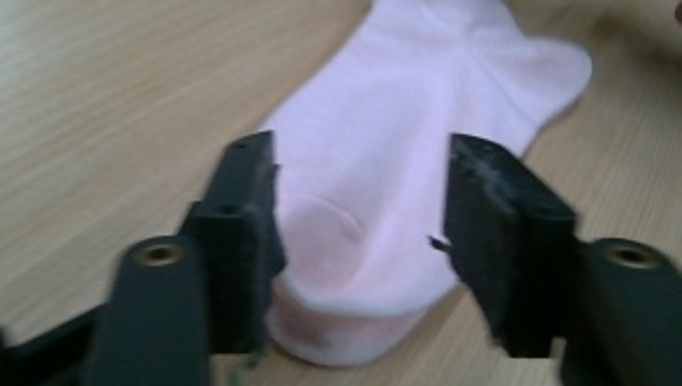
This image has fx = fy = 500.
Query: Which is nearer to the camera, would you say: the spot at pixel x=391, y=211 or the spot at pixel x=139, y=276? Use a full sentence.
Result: Checking the spot at pixel x=391, y=211 against the spot at pixel x=139, y=276, the one with less depth is the spot at pixel x=139, y=276.
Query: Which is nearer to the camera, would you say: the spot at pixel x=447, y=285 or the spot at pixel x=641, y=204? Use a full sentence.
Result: Checking the spot at pixel x=447, y=285 against the spot at pixel x=641, y=204, the one with less depth is the spot at pixel x=447, y=285.
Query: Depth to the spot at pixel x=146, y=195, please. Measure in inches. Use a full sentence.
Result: The camera sees the spot at pixel x=146, y=195 at a depth of 5.4 in.
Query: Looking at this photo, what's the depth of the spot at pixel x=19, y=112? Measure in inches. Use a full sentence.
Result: From the look of it, the spot at pixel x=19, y=112 is 5.5 in from the camera.
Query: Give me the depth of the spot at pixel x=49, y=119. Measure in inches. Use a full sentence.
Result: Along the camera's viewing axis, the spot at pixel x=49, y=119 is 5.6 in out.
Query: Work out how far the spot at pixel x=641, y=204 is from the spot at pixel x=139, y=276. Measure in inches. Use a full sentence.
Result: The segment joining the spot at pixel x=641, y=204 and the spot at pixel x=139, y=276 has a length of 7.7 in.
